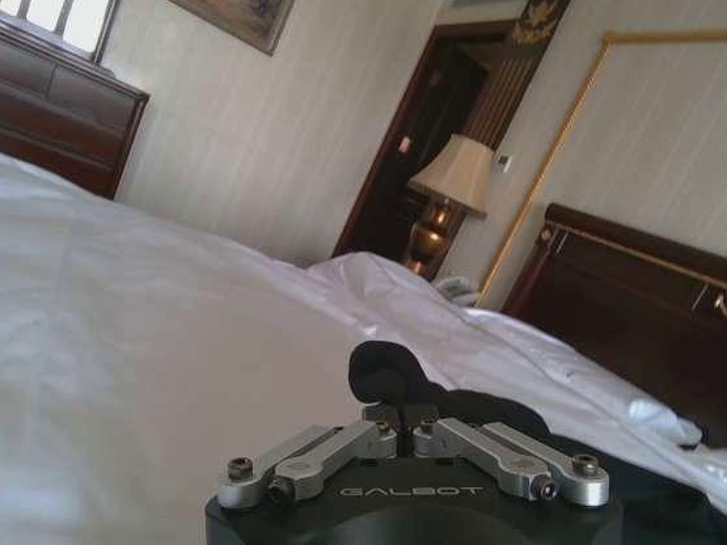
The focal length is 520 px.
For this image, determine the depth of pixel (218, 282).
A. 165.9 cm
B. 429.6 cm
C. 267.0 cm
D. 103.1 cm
D.

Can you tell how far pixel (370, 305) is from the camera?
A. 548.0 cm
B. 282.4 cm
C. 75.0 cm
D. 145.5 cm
D.

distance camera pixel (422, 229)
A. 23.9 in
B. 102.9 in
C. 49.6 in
B.

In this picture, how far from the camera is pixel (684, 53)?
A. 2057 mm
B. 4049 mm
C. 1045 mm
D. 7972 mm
A.

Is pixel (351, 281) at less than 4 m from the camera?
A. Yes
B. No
A.

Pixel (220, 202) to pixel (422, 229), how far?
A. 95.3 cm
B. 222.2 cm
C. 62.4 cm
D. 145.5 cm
D.

